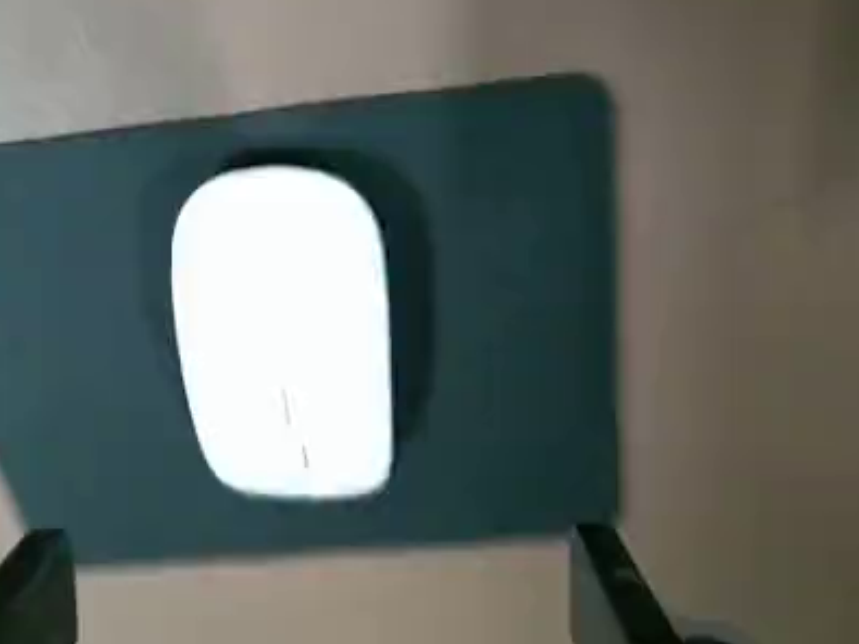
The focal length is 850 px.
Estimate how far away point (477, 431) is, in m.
0.274
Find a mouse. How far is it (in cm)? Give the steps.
Location: (285, 325)
Opposite edges: (176, 339), (389, 327)
Size in pixels = sqrt((389 - 176)^2 + (339 - 327)^2) = 213 px
True size: about 6.3 cm
Distance from the camera = focal length * true size / size in pixels = 850 * 6.3 / 213 = 25.1 cm
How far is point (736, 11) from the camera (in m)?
0.211
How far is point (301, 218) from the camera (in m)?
0.226
